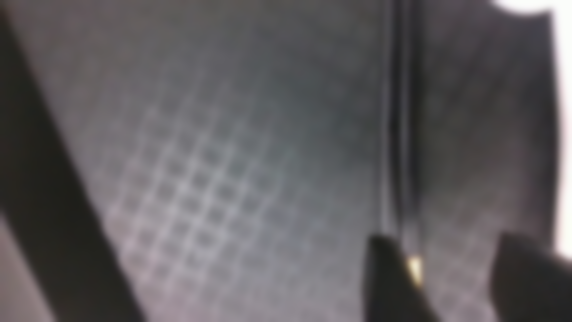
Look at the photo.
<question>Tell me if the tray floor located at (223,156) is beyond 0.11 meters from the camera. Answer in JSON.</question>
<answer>{"result": true}</answer>
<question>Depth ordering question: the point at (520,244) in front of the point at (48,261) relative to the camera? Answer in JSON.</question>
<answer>{"result": true}</answer>
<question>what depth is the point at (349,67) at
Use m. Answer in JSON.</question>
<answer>{"result_m": 0.150}</answer>
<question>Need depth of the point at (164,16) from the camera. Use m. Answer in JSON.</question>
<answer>{"result_m": 0.153}</answer>
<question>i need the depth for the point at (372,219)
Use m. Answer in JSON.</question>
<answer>{"result_m": 0.162}</answer>
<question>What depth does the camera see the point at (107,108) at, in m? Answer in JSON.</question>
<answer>{"result_m": 0.163}</answer>
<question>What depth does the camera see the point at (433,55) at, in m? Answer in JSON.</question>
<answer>{"result_m": 0.145}</answer>
